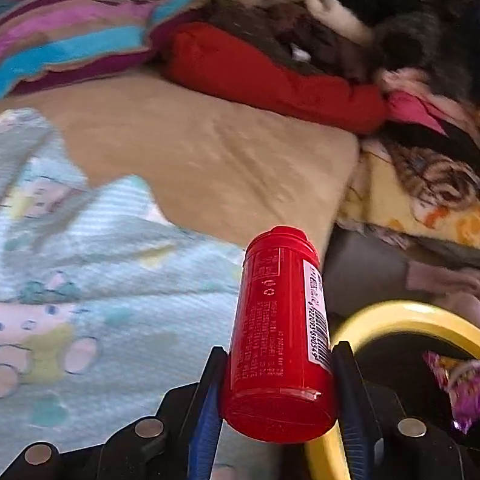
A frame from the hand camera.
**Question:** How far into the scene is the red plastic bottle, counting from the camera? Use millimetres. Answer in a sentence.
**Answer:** It's roughly 96 millimetres from the lens.

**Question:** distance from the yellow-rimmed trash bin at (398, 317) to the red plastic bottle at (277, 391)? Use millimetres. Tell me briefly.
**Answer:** About 267 millimetres.

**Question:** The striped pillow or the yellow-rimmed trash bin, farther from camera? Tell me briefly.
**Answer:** Probably the striped pillow.

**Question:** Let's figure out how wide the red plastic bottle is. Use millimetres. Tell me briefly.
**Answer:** Best guess: 31 millimetres.

